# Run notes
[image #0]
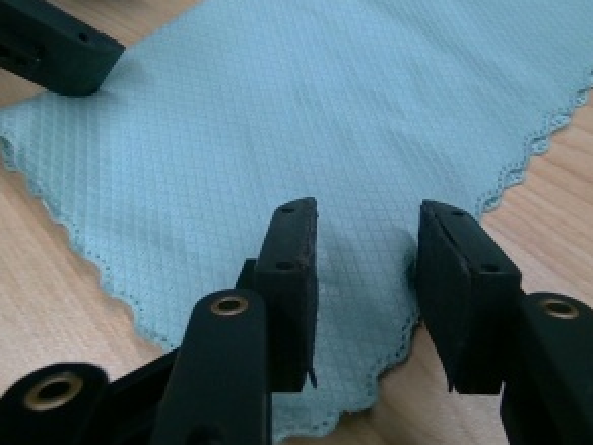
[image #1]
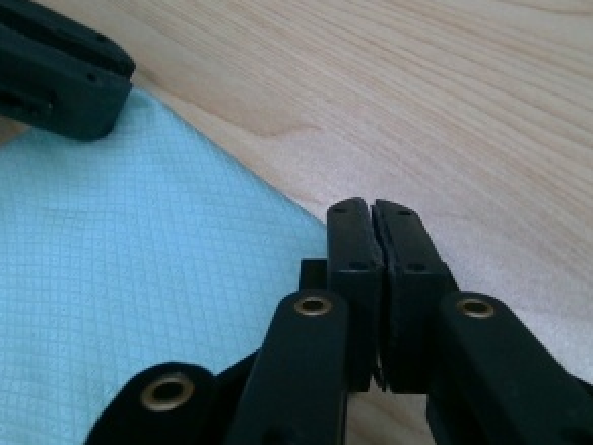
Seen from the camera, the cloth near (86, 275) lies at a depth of 0.125 meters.
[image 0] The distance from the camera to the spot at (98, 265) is 0.117 meters.
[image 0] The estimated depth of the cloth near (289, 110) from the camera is 0.140 meters.
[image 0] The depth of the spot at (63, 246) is 0.120 meters.
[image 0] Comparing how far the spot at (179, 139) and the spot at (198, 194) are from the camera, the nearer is the spot at (198, 194).
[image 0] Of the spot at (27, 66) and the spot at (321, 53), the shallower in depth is the spot at (27, 66).
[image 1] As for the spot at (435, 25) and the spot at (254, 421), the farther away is the spot at (435, 25).
